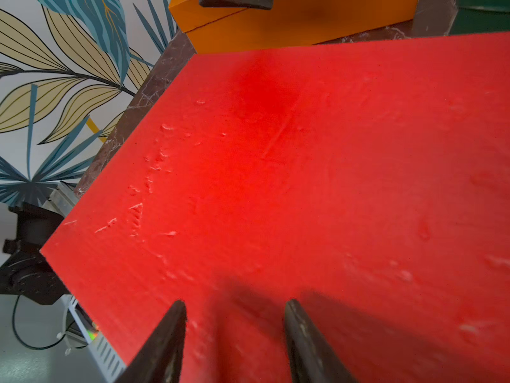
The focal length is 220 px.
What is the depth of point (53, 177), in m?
0.527
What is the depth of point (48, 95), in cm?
46.7
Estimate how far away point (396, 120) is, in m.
0.130
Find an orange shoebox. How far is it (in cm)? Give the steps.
Pixel: (300, 21)
Edges: (179, 26), (382, 26)
Size in pixels = 382 − 179 = 203 px
Physical size ≈ 31.2 cm
Depth = focal length × physical size ÷ size in pixels = 220 × 31.2 ÷ 203 = 33.8 cm
